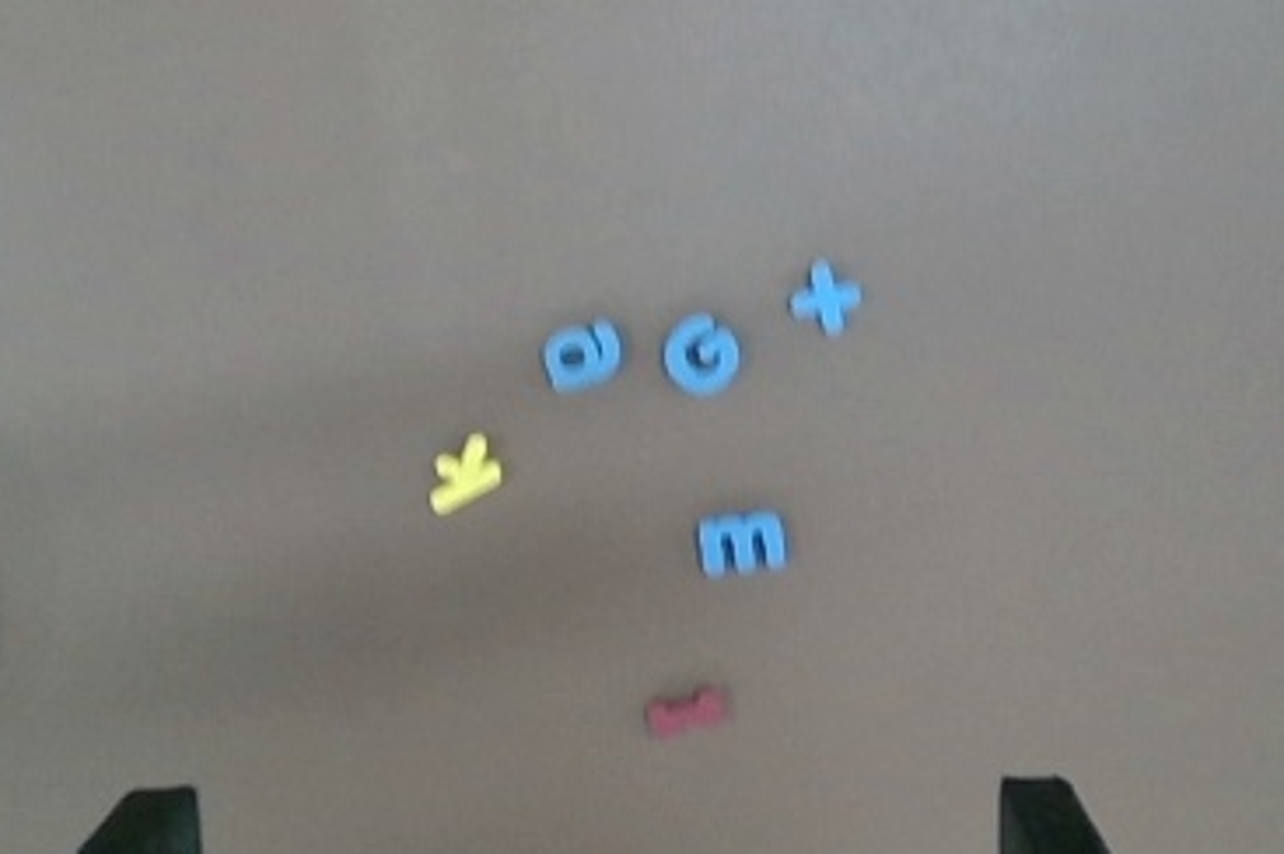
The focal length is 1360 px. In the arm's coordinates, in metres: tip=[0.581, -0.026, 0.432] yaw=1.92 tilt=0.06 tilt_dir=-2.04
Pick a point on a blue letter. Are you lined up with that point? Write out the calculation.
Blue letter: pixel (739, 544)
Going straight down, the gripper lands at: (695, 378)
Gap right in the picture ≈ 0.018 m
Gap up in the picture ≈ -0.075 m
Picture right, in the arm's axes = (cos(yaw), sin(yaw)) = (cos(1.92), sin(1.92)) = (-0.342, 0.940)
Picture up, in the arm's axes = (-sin(yaw), cos(yaw)) = (-0.940, -0.342)
Move = gap right · picture right + gap up · picture up = 0.018 · (-0.342, 0.940) + (-0.075) · (-0.940, -0.342) = (0.064, 0.043) m
New position = tip + move = (0.581, -0.026) + (0.064, 0.043) = (0.645, 0.017) m
Length of the move = √(0.064² + 0.043²) = 0.077 m
Lined up (within 0.02 m)? 0.077 ≥ 0.02, so no
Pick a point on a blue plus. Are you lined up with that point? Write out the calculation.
Blue plus: pixel (827, 299)
Going straight down, the gripper lands at: (695, 378)
Gap right in the picture ≈ 0.057 m
Gap up in the picture ≈ 0.034 m
Picture right, in the arm's axes = (cos(yaw), sin(yaw)) = (cos(1.92), sin(1.92)) = (-0.342, 0.940)
Picture up, in the arm's axes = (-sin(yaw), cos(yaw)) = (-0.940, -0.342)
Move = gap right · picture right + gap up · picture up = 0.057 · (-0.342, 0.940) + 0.034 · (-0.940, -0.342) = (-0.051, 0.042) m
New position = tip + move = (0.581, -0.026) + (-0.051, 0.042) = (0.530, 0.016) m
Length of the move = √((-0.051)² + 0.042²) = 0.066 m
Lined up (within 0.02 m)? 0.066 ≥ 0.02, so no
